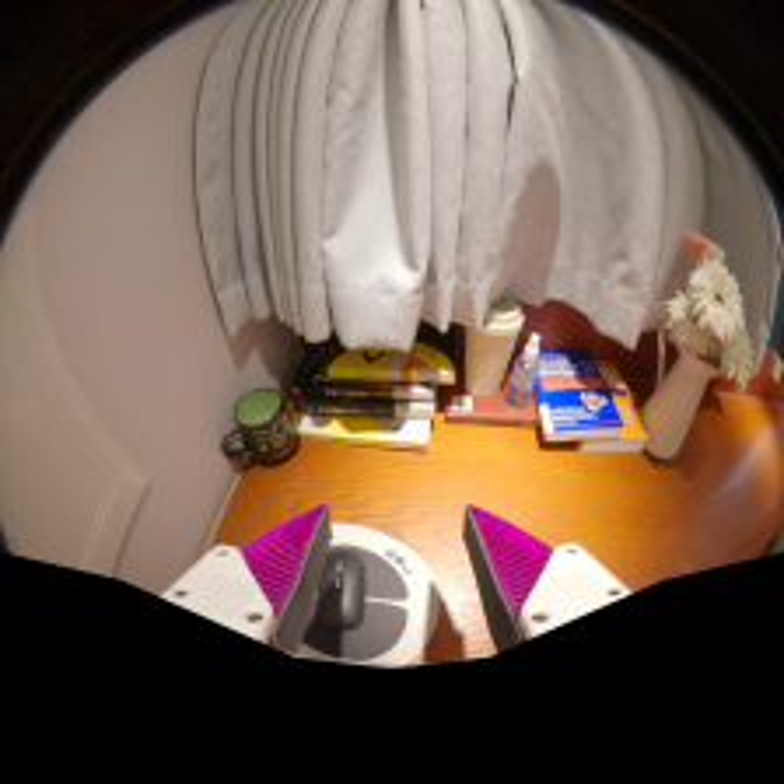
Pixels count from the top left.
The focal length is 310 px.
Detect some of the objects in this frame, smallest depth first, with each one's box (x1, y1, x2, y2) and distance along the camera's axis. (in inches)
black computer mouse: [315, 550, 364, 630]; 11.4 in
white gray mouse pad: [298, 522, 441, 668]; 11.8 in
yellow book: [578, 360, 648, 452]; 15.7 in
dark green mug: [220, 388, 301, 469]; 16.2 in
clear spray bottle: [508, 332, 539, 410]; 17.2 in
beige tumbler: [466, 298, 525, 396]; 17.3 in
blue book: [536, 350, 623, 441]; 17.7 in
yellow book: [298, 413, 430, 452]; 18.3 in
black book: [301, 396, 438, 420]; 19.5 in
black book: [294, 378, 438, 402]; 19.6 in
black book: [294, 322, 458, 396]; 20.2 in

